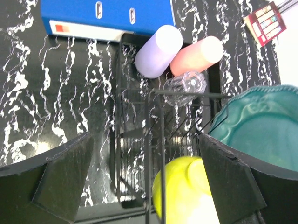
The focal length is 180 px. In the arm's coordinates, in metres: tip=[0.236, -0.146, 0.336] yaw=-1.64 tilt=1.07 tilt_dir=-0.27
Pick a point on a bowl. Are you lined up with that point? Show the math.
Bowl: at (186, 191)
Where the gripper would land if lowered vertically: (104, 141)
Gap right in the image ≈ 0.069 m
Gap up in the image ≈ -0.060 m
Image right, in the arm's axes = (cos(yaw), sin(yaw)) = (cos(-1.64), sin(-1.64)) = (-0.069, -0.998)
Image up, in the arm's axes = (-sin(yaw), cos(yaw)) = (0.998, -0.069)
Move = gap right · image right + gap up · image up = 0.069 · (-0.069, -0.998) + (-0.060) · (0.998, -0.069) = (-0.065, -0.065) m
Goal = tip + move = (0.236, -0.146) + (-0.065, -0.065) = (0.171, -0.211) m
Distance to move = √((-0.065)² + (-0.065)²) = 0.092 m
Lined up (within 0.02 m)? 0.092 ≥ 0.02, so no
